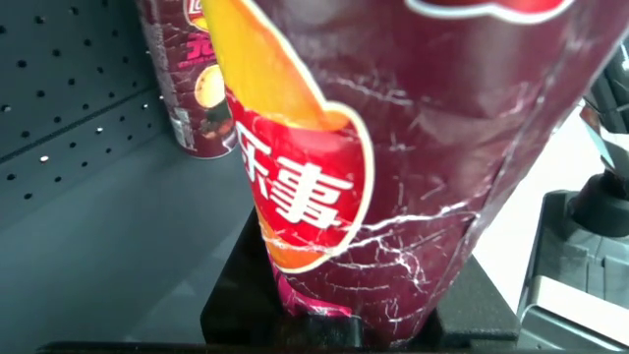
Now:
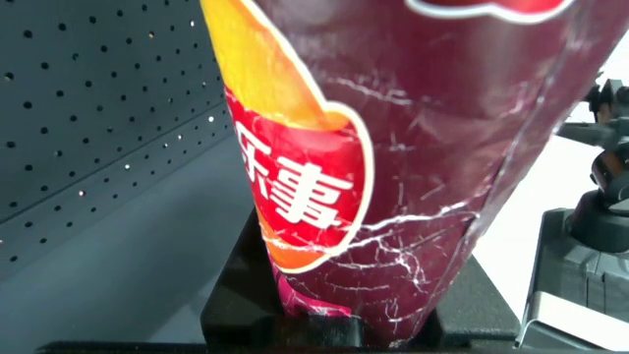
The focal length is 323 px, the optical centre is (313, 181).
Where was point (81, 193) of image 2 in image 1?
[43, 158]
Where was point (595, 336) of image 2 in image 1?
[593, 322]
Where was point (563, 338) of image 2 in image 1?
[561, 323]
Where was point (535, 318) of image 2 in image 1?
[534, 302]
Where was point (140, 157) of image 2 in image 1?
[114, 119]
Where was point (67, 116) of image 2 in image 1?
[14, 62]
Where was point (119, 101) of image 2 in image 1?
[85, 48]
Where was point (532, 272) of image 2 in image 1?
[531, 256]
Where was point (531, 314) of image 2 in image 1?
[530, 298]
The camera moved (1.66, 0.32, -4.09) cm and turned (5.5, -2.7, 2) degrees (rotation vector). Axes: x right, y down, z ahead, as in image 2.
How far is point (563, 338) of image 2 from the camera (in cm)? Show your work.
In image 1: (561, 323)
Lens distortion: small
Corrected for the turn = (561, 323) rotated by (-5.5, 2.7, -2) degrees = (605, 358)
Disparity in x = 605 - 563 = 42 px
Pixels from centre = 605 - 313 = 292 px
Depth = (focal length * move right - pixels from centre * move ahead) / disparity = (323 * 1.66 - 292 * (-4.09)) / 42 = (536.18 - (-1194.28)) / 42 = 1730.46 / 42 = 41.2 cm
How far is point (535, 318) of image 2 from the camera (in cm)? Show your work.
In image 1: (534, 302)
Lens distortion: small
Corrected for the turn = (534, 302) rotated by (-5.5, 2.7, -2) degrees = (572, 335)
Disparity in x = 572 - 535 = 37 px
Pixels from centre = 572 - 313 = 259 px
Depth = (focal length * move right - pixels from centre * move ahead) / disparity = (323 * 1.66 - 259 * (-4.09)) / 37 = (536.18 - (-1059.31)) / 37 = 1595.49 / 37 = 43.1 cm
